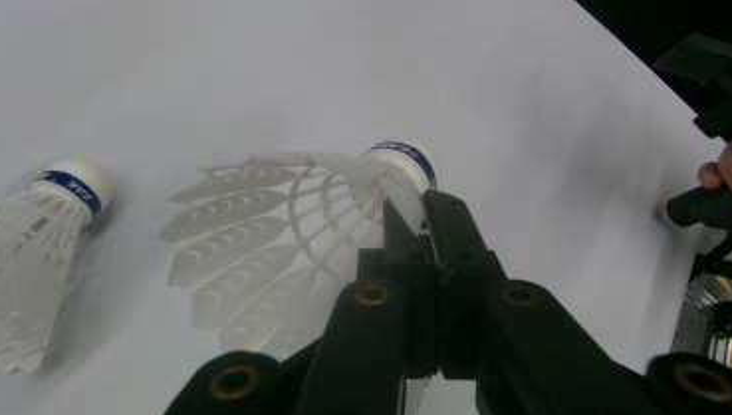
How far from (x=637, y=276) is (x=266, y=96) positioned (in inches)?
11.14

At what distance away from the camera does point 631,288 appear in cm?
29.7

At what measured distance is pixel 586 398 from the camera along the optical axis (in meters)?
0.050

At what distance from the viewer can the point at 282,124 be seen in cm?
24.7

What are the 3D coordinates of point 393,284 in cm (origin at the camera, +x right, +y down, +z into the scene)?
(0.5, 1.4, 7.7)

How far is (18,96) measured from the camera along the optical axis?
0.662 feet

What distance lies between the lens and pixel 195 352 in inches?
7.41

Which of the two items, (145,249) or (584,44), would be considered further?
(584,44)

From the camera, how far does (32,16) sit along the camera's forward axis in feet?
0.716

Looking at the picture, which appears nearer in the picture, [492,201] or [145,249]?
[145,249]

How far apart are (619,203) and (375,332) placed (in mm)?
327

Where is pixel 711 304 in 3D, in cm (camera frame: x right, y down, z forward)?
(111.4, 31.4, 134.9)

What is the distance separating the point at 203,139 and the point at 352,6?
153 mm

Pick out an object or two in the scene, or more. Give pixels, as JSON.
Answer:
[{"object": "white shuttlecock", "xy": [286, 223]}]

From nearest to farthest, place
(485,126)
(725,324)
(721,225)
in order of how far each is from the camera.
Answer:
(721,225), (485,126), (725,324)

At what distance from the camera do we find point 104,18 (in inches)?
9.14

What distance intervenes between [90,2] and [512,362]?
27.6 centimetres

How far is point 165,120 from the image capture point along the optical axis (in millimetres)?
223
